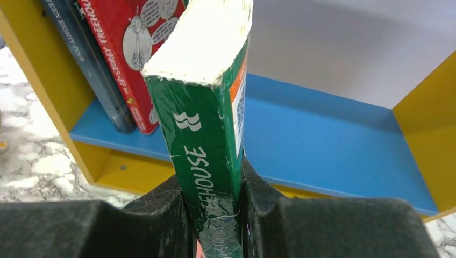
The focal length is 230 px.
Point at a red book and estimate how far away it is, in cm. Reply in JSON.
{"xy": [132, 24], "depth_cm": 21.6}
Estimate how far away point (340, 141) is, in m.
0.358
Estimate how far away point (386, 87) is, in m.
0.515
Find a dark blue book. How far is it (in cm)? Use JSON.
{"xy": [95, 61], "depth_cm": 21.5}
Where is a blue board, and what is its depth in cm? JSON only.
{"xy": [327, 147], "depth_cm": 34.5}
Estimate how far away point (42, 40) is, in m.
0.202
